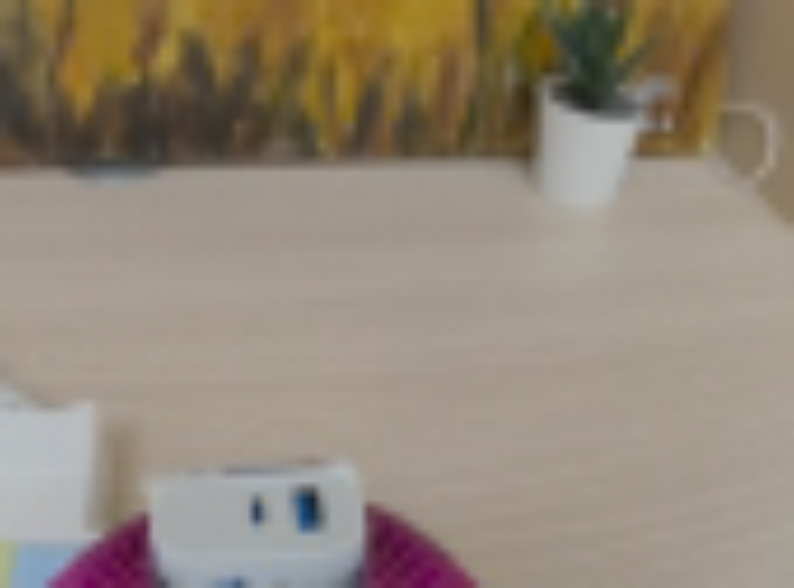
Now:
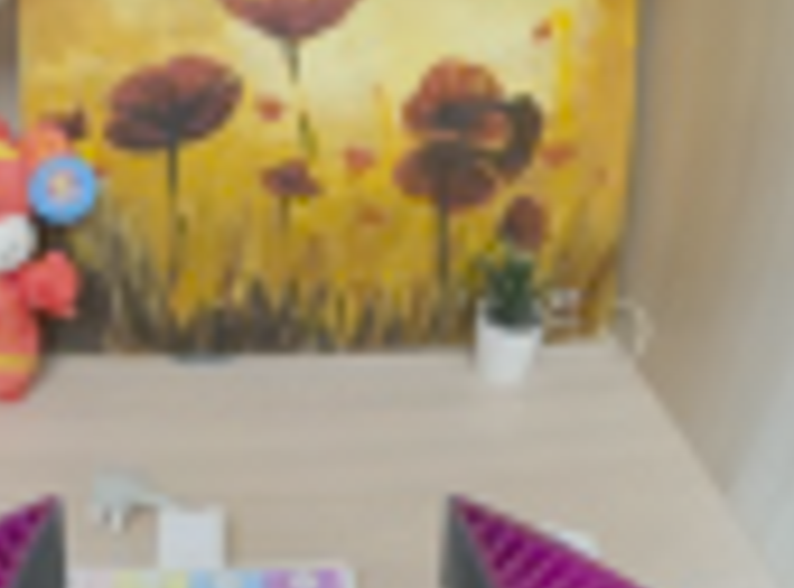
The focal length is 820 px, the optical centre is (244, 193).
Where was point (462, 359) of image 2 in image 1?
[515, 171]
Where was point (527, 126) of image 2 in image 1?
out of view
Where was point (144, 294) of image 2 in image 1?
[22, 64]
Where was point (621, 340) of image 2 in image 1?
[735, 160]
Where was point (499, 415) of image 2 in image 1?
[571, 258]
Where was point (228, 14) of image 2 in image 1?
out of view
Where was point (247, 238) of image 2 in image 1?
out of view
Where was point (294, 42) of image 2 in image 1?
out of view
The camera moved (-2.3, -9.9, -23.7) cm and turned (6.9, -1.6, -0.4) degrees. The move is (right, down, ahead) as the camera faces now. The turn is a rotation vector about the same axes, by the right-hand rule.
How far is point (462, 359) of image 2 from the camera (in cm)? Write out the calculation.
In image 1: (515, 171)
Lens distortion: too large to triangulate
Depth by eye ≈ 66.9 cm
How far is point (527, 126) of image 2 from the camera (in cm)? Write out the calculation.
In image 1: out of view, so can't triangulate
Depth by eye ≈ 62.9 cm
